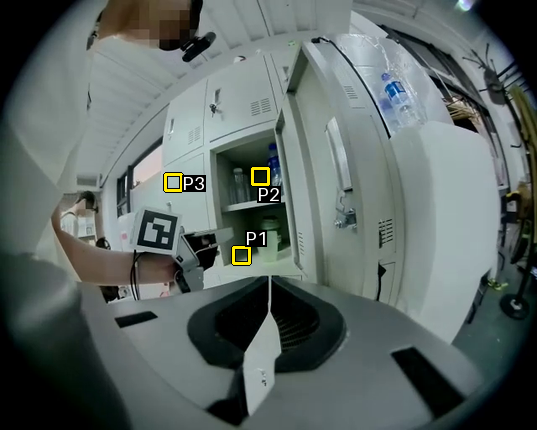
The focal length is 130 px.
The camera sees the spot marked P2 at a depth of 67.6 centimeters.
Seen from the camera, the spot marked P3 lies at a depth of 46.1 centimeters.
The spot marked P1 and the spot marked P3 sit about 43.2 centimeters from each other.
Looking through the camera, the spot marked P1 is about 50.5 centimeters away.
